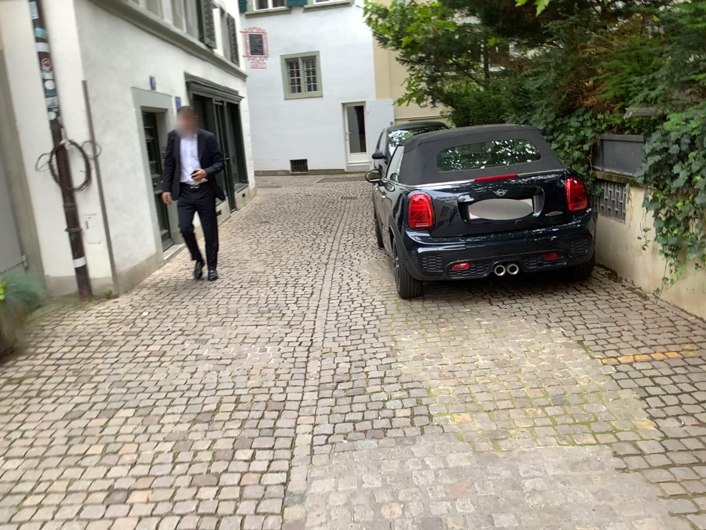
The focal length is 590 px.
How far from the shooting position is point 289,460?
2738 millimetres

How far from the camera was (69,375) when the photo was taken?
12.9 feet

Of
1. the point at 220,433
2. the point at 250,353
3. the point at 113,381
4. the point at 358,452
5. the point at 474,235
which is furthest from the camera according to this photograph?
the point at 474,235

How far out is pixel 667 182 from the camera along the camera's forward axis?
4.00 m

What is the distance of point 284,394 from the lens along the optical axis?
3443mm

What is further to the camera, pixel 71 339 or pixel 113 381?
pixel 71 339

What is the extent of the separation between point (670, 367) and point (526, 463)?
50.1 inches

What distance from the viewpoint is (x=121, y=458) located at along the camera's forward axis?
9.39ft

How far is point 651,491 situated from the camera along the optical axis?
2262mm

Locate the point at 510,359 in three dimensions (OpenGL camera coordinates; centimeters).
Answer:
(100, -57, -359)

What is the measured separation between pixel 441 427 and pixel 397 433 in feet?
0.72

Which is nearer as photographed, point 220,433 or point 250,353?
point 220,433

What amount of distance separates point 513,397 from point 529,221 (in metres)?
2.01

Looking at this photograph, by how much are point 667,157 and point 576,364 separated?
1681mm

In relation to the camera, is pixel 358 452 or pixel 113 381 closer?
pixel 358 452

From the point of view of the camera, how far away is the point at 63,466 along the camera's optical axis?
2820mm

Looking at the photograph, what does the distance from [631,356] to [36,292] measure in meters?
4.23

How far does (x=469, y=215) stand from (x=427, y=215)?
329 millimetres

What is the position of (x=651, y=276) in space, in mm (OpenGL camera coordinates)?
(2345, -83, -4520)

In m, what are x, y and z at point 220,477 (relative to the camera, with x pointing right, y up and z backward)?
(-0.57, -0.96, -2.65)

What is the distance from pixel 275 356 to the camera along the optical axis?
404cm

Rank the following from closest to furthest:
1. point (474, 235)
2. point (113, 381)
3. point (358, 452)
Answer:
point (358, 452) → point (113, 381) → point (474, 235)

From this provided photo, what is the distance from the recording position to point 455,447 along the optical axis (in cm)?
270
